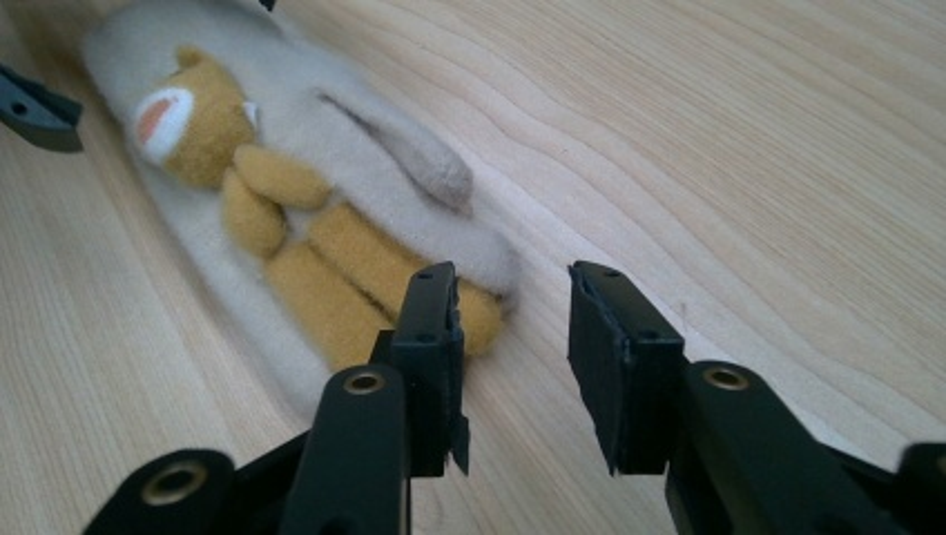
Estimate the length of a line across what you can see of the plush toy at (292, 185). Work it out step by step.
Physical span ~ 9.4 cm
Edge pixels: (188, 253), (404, 114)
Span in the image = sqrt((404 - 188)**2 + (253 - 114)**2) = 257 px
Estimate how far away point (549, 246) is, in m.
0.18
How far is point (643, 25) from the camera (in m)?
0.22
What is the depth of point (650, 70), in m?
0.21
